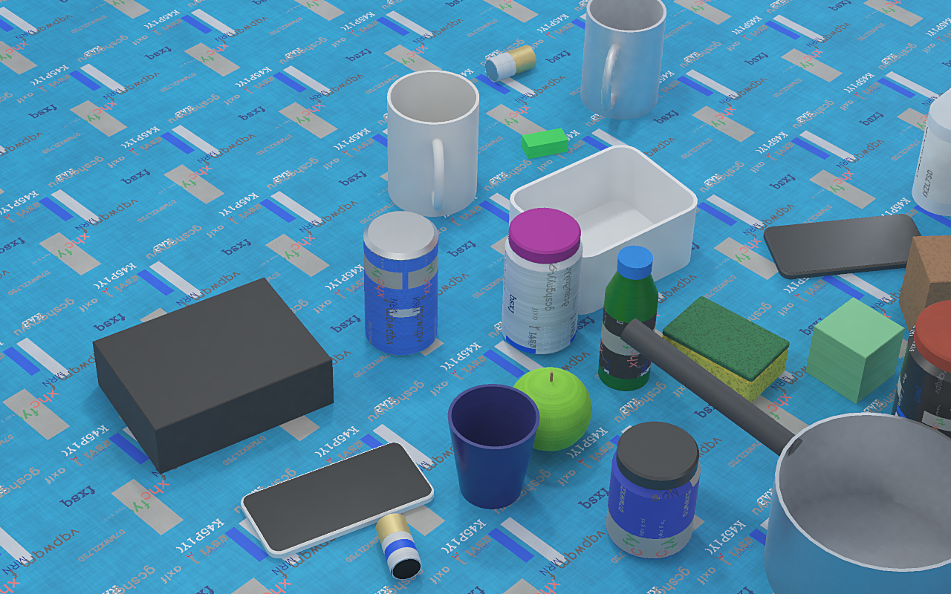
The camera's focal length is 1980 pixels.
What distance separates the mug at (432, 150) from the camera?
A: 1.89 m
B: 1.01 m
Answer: A
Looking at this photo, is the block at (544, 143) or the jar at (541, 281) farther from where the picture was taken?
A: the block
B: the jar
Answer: A
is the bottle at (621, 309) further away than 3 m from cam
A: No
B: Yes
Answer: A
